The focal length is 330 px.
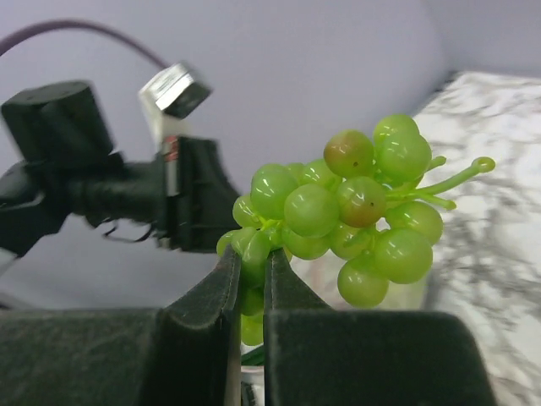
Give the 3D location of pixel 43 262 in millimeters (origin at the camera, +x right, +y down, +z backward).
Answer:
(-476, 120, -682)

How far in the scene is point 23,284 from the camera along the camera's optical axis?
27.13 inches

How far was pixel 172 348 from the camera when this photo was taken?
0.036 metres

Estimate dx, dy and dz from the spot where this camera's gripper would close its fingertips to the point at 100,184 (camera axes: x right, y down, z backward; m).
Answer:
(-0.149, -0.038, -0.147)

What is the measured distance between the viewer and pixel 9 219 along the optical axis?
0.286m

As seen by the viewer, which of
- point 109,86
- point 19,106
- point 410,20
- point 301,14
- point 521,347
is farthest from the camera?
point 410,20

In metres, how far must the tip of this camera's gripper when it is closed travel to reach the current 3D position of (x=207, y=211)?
0.150

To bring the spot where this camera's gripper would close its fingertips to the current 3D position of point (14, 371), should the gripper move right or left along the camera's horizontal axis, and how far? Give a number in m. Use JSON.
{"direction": "left", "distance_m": 0.018}

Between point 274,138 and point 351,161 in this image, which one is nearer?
point 351,161

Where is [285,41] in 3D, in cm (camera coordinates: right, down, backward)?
(2.4, -30.8, -62.5)

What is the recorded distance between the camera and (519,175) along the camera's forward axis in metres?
0.486

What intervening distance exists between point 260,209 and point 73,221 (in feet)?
2.165

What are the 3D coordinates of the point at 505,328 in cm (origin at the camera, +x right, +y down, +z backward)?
(27.1, 14.4, -38.2)

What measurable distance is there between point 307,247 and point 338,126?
651 mm

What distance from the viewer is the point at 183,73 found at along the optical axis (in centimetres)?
26.7

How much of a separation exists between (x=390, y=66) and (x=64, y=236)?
771 millimetres

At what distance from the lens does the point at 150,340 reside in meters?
0.032

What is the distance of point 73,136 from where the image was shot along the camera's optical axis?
0.272 metres

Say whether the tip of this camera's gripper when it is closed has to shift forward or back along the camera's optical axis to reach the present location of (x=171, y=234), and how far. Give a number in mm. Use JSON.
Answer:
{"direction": "forward", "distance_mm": 131}

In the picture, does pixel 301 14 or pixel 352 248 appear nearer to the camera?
pixel 352 248

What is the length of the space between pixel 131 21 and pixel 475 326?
0.672 meters

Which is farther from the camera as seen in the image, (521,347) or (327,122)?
(327,122)

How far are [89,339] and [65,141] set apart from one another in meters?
0.293

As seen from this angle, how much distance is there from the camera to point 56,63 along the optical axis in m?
0.529

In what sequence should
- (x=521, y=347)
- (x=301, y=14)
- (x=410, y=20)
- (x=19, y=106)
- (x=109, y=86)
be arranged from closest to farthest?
1. (x=19, y=106)
2. (x=521, y=347)
3. (x=109, y=86)
4. (x=301, y=14)
5. (x=410, y=20)

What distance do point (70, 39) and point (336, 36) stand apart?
18.53 inches

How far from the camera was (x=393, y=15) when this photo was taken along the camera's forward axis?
0.663m
